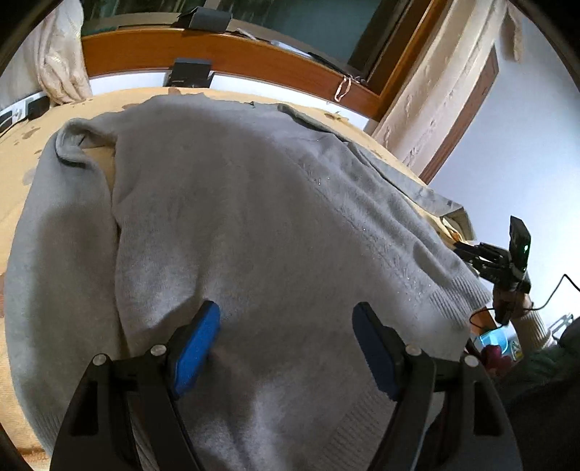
Question: From where the camera stands, is the surface at [461, 227] or the surface at [416, 319] closer?
Answer: The surface at [416, 319].

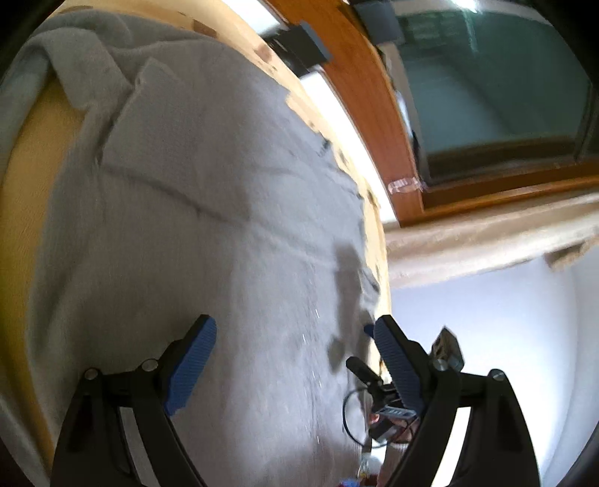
Question: From where the camera stands, is the surface at [217, 105] or the surface at [367, 254] closer?
Answer: The surface at [217, 105].

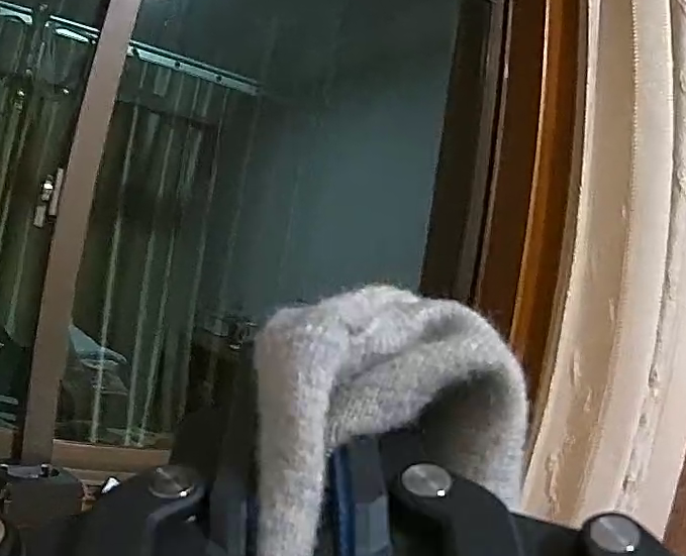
Question: From where the camera stands, is the surface at [239, 155] or the surface at [501, 169] closer?
Answer: The surface at [239, 155].

